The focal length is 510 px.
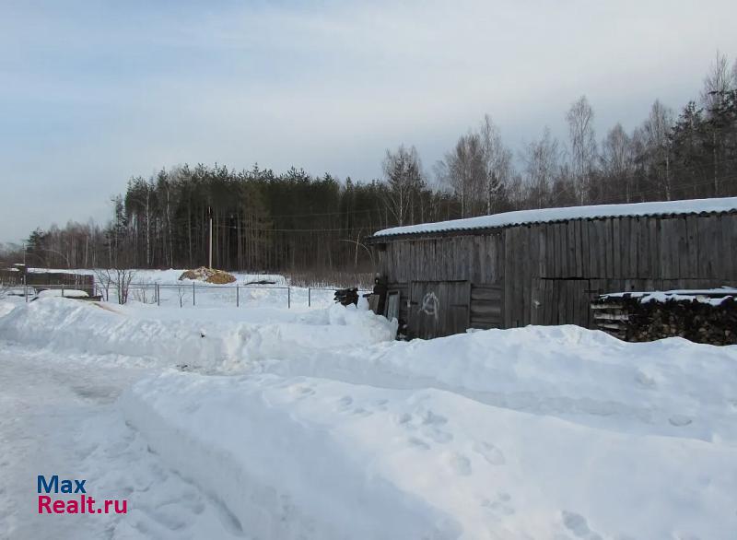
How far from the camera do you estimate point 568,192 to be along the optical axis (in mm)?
38906

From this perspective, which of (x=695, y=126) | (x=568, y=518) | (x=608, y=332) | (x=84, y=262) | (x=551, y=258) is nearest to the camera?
(x=568, y=518)

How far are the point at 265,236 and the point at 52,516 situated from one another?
5188cm

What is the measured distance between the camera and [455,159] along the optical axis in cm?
4156

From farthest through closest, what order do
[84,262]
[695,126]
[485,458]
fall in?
1. [84,262]
2. [695,126]
3. [485,458]

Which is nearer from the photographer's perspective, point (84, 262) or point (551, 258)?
point (551, 258)

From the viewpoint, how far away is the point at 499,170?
41500mm

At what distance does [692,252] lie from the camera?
1143 cm

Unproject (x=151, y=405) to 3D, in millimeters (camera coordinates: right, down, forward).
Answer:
(-2876, 1802, 6730)

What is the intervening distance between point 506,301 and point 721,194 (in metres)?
25.0

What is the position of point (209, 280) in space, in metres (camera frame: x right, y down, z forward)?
(-12.54, 0.84, 40.06)

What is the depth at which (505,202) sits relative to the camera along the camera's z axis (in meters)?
41.1

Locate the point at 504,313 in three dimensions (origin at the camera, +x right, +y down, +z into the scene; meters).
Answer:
(3.78, 1.22, 14.11)

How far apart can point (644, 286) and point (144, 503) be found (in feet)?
37.5

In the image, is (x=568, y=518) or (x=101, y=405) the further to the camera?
(x=101, y=405)

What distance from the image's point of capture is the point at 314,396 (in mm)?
5645

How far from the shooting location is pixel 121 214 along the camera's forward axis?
7206 cm

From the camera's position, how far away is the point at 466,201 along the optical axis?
40.2 m

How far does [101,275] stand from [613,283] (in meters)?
27.8

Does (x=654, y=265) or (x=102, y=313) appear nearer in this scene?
(x=654, y=265)

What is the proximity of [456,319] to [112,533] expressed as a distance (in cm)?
1232

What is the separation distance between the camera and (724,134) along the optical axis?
32.1 m

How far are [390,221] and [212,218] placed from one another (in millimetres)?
22003
